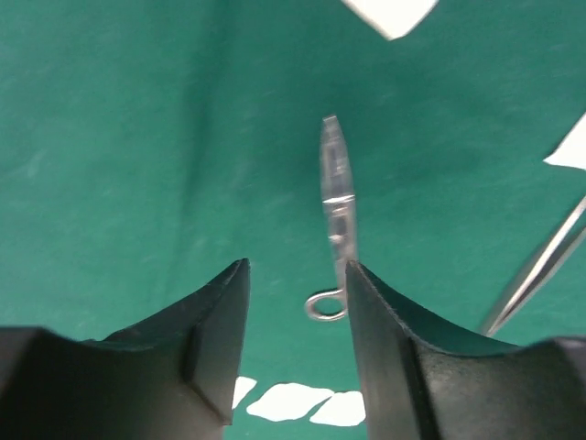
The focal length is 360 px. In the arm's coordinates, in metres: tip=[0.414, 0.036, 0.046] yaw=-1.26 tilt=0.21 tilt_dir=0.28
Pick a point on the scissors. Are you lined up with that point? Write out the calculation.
Scissors: pixel (339, 201)
Where the gripper would land: (297, 222)
Offset right in the image: about 0.020 m
Offset up in the image: about 0.013 m
Image right, in the arm's axes = (cos(yaw), sin(yaw)) = (cos(-1.26), sin(-1.26)) = (0.306, -0.952)
Image up, in the arm's axes = (-sin(yaw), cos(yaw)) = (0.952, 0.306)
Move = offset right * image right + offset up * image up = 0.020 * (0.306, -0.952) + 0.013 * (0.952, 0.306) = (0.018, -0.015) m
New position = tip + move = (0.414, 0.036) + (0.018, -0.015) = (0.432, 0.021) m
Length of the move = sqrt(0.018^2 + (-0.015)^2) = 0.023 m
Lined up (within 0.02 m)? 0.023 >= 0.02, so no
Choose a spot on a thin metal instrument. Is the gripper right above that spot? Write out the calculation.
Thin metal instrument: pixel (548, 260)
Where the gripper would land: (297, 222)
Offset right in the image: about 0.135 m
Offset up in the image: about -0.028 m
Image right, in the arm's axes = (cos(yaw), sin(yaw)) = (cos(-1.26), sin(-1.26)) = (0.306, -0.952)
Image up, in the arm's axes = (-sin(yaw), cos(yaw)) = (0.952, 0.306)
Move = offset right * image right + offset up * image up = 0.135 * (0.306, -0.952) + (-0.028) * (0.952, 0.306) = (0.015, -0.137) m
New position = tip + move = (0.414, 0.036) + (0.015, -0.137) = (0.429, -0.101) m
Length of the move = sqrt(0.015^2 + (-0.137)^2) = 0.138 m
Lined up (within 0.02 m)? 0.138 >= 0.02, so no
